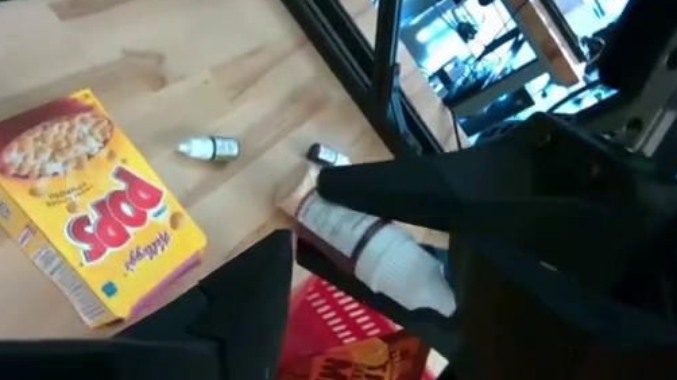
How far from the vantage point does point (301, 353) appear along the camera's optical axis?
1.128ft

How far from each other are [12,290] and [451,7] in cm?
272.5

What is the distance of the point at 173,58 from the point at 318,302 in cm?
23.6

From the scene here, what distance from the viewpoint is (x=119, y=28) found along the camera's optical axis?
34.1cm

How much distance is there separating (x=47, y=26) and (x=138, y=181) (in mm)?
144

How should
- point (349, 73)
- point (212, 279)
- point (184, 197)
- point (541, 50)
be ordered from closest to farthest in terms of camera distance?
1. point (212, 279)
2. point (184, 197)
3. point (349, 73)
4. point (541, 50)

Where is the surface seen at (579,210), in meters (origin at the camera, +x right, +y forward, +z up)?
(0.060, 0.109, -0.005)

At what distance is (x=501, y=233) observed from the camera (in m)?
0.116

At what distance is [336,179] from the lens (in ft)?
0.391

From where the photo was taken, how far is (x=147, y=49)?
1.153 feet

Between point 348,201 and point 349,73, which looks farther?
point 349,73

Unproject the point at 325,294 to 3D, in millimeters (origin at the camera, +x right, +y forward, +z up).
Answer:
(-10, 348, -82)

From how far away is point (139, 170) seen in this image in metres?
0.268

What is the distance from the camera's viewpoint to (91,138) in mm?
255

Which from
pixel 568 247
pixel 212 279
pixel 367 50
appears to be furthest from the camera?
pixel 367 50

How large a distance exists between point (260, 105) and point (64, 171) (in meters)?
0.202

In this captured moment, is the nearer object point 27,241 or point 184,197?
point 27,241

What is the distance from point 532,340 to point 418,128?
1.613ft

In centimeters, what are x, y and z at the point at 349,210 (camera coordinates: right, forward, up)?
(0.3, 11.9, -0.6)

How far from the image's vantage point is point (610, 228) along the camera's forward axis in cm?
10.6

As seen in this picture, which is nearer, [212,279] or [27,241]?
[212,279]

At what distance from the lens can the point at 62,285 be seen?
9.81 inches

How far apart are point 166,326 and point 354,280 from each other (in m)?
0.068
